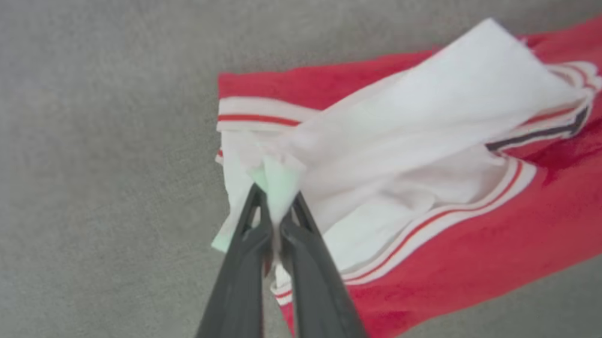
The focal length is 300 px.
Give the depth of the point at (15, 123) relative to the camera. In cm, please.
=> Depth: 18.8 cm.
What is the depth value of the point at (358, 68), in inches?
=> Estimated at 7.2 in.
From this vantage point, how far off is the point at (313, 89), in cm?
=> It's roughly 17.5 cm from the lens.
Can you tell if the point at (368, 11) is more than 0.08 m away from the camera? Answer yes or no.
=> yes
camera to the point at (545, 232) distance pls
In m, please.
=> 0.201 m.
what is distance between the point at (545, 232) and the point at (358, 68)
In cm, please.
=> roughly 16.1 cm
